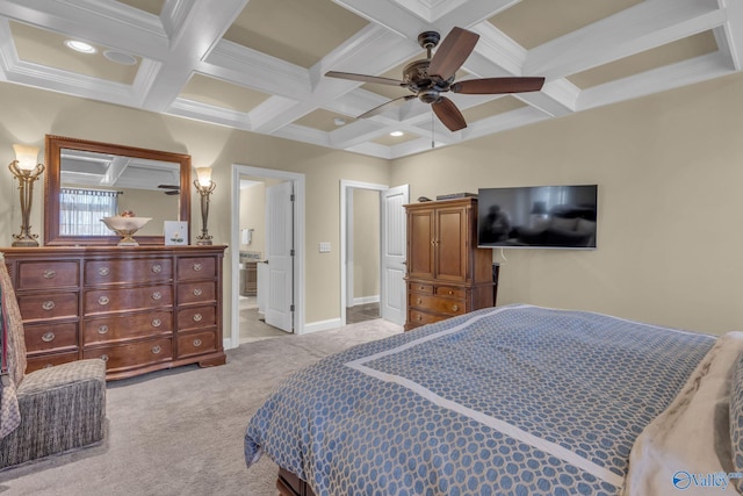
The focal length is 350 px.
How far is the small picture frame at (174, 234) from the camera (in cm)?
372.6
